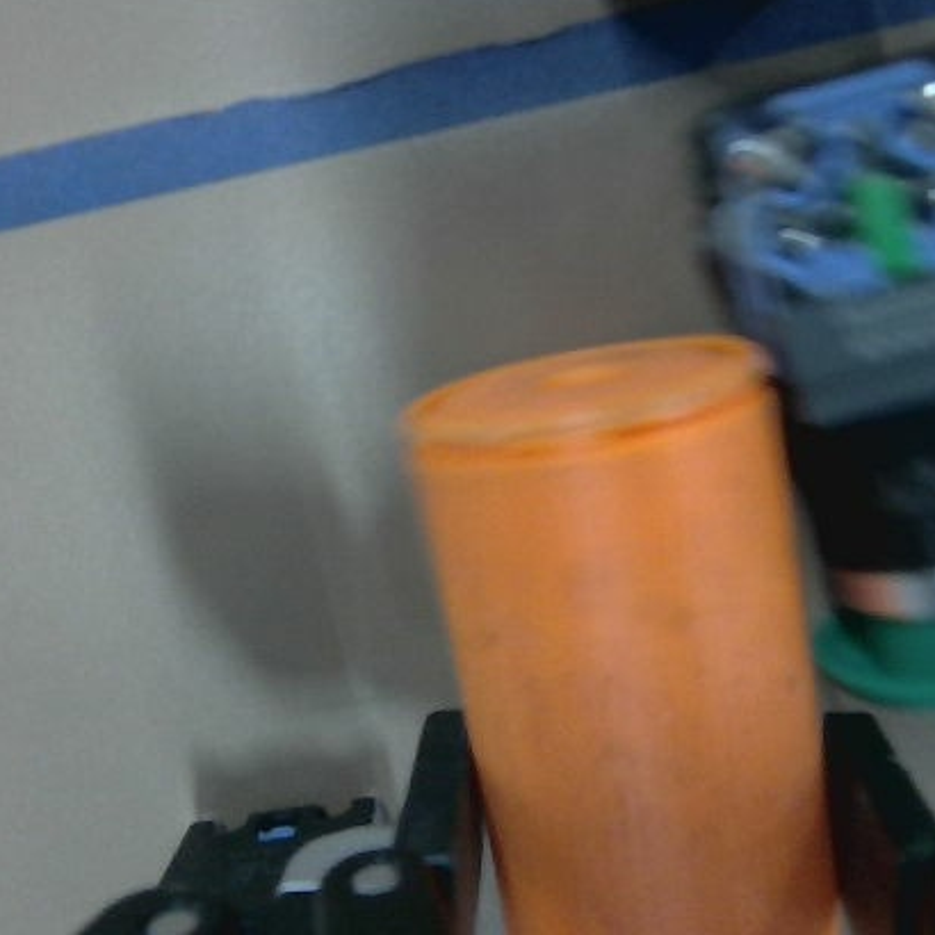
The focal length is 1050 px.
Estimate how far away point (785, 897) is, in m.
0.13
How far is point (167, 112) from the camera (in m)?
0.15
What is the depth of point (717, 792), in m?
0.12
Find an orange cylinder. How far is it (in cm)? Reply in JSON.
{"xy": [607, 496], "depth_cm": 11.9}
